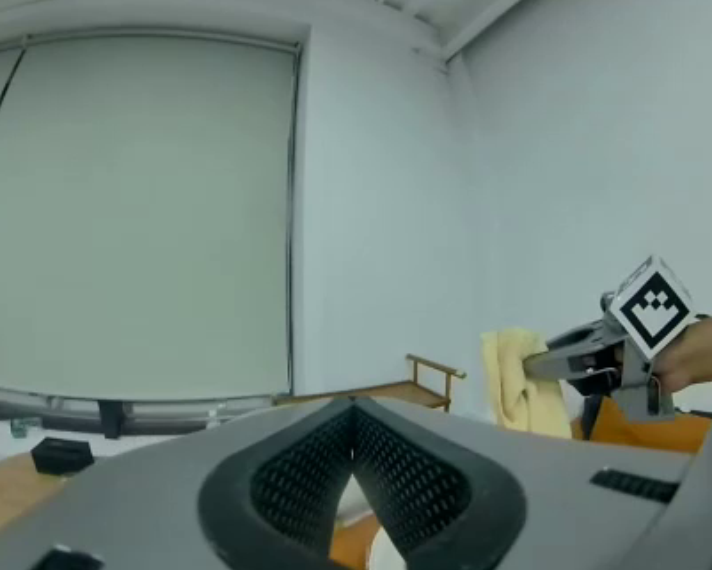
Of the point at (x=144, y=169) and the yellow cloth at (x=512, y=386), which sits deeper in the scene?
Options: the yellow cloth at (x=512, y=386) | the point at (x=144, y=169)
the point at (x=144, y=169)
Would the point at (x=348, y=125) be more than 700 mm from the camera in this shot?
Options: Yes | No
Yes
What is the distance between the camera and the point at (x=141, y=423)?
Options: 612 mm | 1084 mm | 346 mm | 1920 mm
1084 mm
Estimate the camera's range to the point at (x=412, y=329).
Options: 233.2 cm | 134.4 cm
134.4 cm
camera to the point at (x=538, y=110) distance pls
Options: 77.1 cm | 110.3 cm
110.3 cm
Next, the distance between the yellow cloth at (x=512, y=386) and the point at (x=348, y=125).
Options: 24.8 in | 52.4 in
52.4 in
